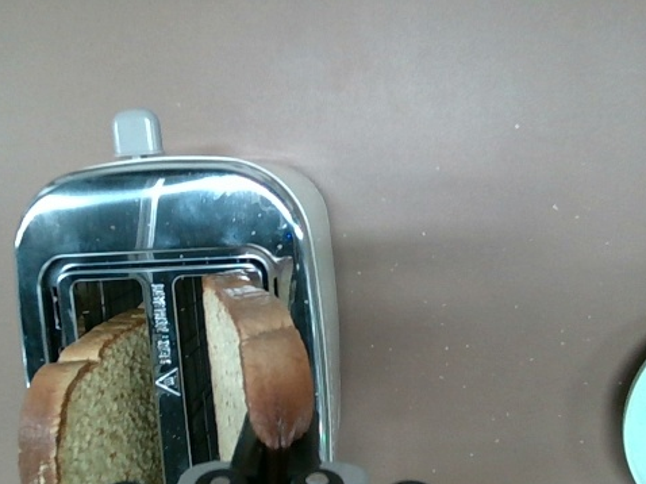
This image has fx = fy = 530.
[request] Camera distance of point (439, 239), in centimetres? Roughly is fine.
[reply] 43 centimeters.
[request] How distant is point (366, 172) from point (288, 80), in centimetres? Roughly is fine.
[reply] 10 centimeters.
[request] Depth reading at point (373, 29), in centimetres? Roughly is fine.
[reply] 41 centimeters.
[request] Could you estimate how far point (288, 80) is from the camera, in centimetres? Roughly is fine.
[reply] 42 centimeters.
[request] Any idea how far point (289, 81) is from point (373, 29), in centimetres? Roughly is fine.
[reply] 8 centimeters.
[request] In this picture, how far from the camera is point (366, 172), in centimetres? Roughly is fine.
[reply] 42 centimeters.
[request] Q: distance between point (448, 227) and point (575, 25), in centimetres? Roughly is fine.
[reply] 18 centimeters.
